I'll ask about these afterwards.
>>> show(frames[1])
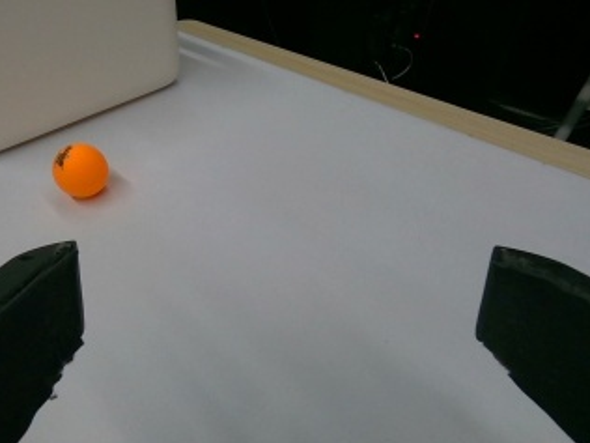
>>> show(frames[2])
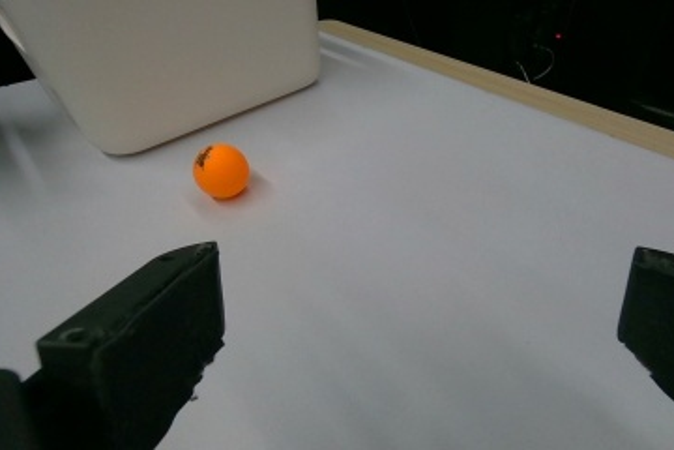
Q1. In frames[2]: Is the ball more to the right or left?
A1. Left.

